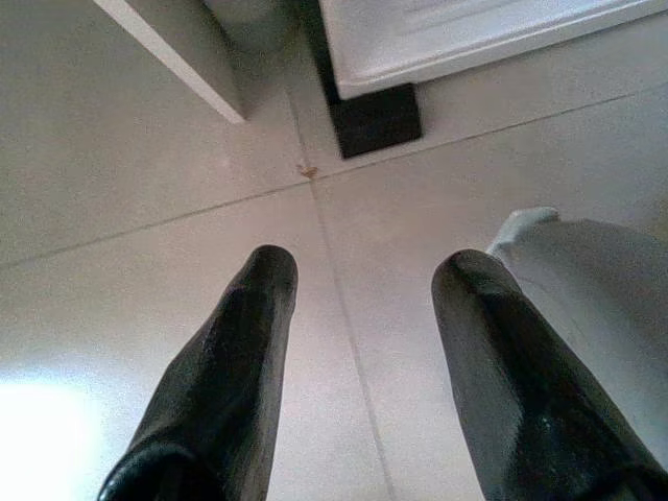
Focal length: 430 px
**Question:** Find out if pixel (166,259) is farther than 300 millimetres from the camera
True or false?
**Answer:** true

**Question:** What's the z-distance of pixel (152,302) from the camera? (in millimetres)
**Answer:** 612 millimetres

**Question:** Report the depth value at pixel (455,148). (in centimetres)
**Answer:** 58.2 centimetres

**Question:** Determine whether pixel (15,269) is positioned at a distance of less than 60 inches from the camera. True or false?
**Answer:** true

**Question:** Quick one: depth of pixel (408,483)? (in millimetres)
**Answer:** 575 millimetres

